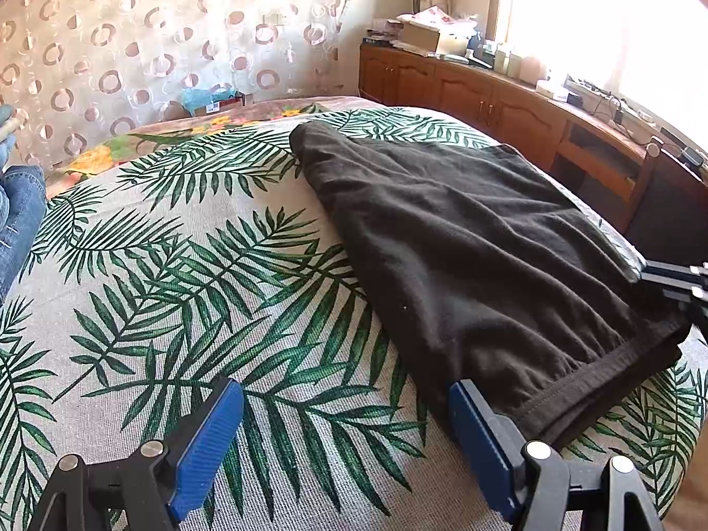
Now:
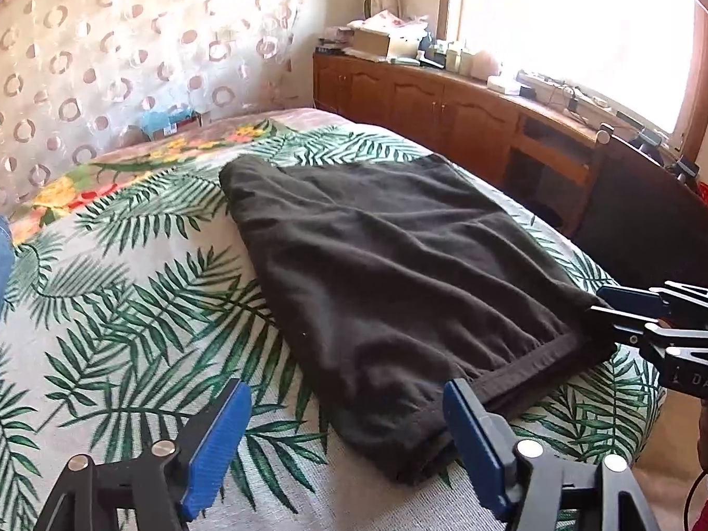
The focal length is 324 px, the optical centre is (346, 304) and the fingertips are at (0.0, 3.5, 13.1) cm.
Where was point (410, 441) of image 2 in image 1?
[527, 430]
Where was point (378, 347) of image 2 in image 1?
[486, 329]
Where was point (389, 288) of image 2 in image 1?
[487, 269]
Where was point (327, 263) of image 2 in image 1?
[422, 235]
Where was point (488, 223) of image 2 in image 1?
[566, 218]
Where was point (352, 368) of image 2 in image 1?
[458, 350]
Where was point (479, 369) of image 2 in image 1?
[577, 361]
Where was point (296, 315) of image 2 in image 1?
[393, 286]
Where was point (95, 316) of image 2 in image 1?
[138, 272]
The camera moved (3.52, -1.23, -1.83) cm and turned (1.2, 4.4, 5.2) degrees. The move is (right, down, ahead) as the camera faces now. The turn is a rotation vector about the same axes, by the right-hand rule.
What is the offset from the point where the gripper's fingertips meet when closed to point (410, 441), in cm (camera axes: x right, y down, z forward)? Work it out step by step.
In image 1: (527, 430)
Lens distortion: too large to triangulate
Depth ~ 12.2 cm
Right of the camera ~ 2.6 cm
Down from the camera ~ 5.6 cm
Offset = (right, down, depth) - fingertips = (2.6, 5.6, 12.2) - (0.0, 3.5, 13.1) = (2.6, 2.1, -0.9) cm
Between the fingers? maybe
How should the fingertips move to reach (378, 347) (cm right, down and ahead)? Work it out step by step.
In image 1: (486, 329)
Lens distortion: too large to triangulate
Depth ~ 15.6 cm
Right of the camera = (x - centre x) * depth / focal length = (378 - 346) * 15.6 / 324 = 1.5 cm
Down from the camera = (y - centre y) * depth / focal length = (347 - 304) * 15.6 / 324 = 2.1 cm
Offset = (right, down, depth) - fingertips = (1.5, 2.1, 15.6) - (0.0, 3.5, 13.1) = (1.5, -1.4, 2.5) cm
Between the fingers? no
